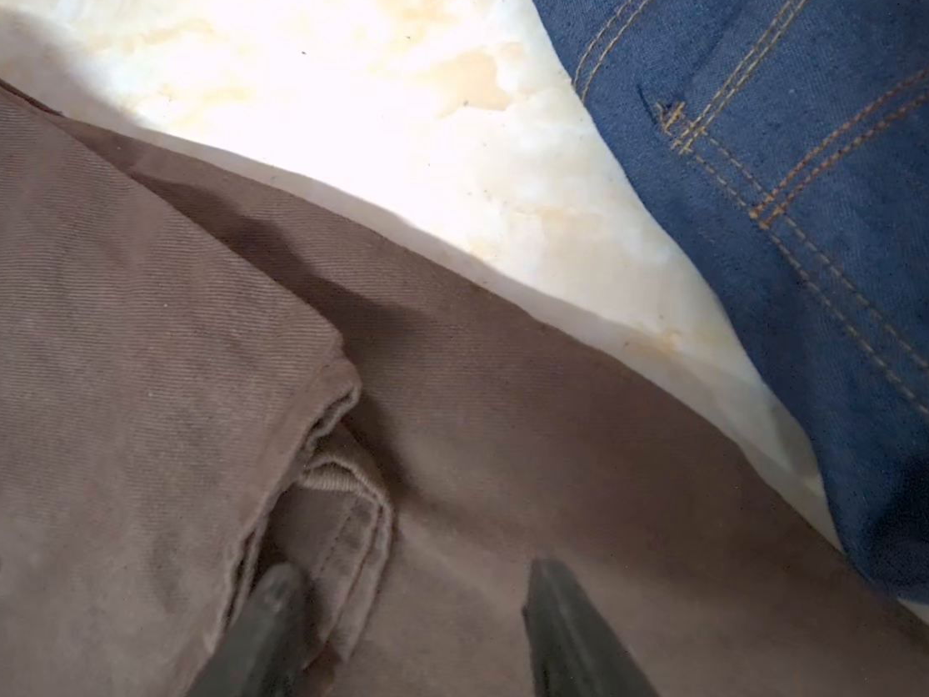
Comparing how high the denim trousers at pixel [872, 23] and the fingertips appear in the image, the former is higher.
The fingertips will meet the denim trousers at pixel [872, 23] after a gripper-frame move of 11.4 centimetres right, 8.3 centimetres up and 8.9 centimetres forward.
